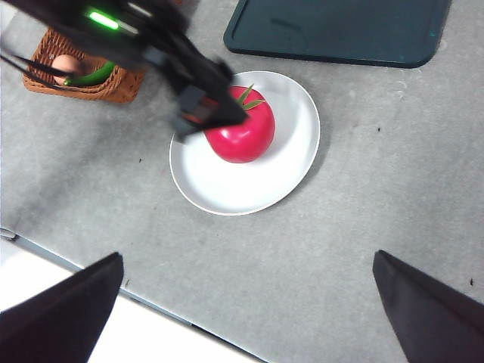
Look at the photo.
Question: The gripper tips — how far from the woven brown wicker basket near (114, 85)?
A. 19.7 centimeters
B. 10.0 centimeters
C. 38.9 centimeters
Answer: C.

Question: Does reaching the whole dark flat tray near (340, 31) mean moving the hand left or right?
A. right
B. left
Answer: A.

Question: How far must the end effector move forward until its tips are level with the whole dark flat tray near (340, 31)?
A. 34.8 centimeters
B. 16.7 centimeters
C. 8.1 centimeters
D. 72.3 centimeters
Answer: A.

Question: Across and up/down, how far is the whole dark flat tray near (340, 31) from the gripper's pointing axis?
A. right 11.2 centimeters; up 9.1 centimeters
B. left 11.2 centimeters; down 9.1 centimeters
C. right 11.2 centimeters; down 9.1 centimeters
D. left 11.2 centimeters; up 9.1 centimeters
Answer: A.

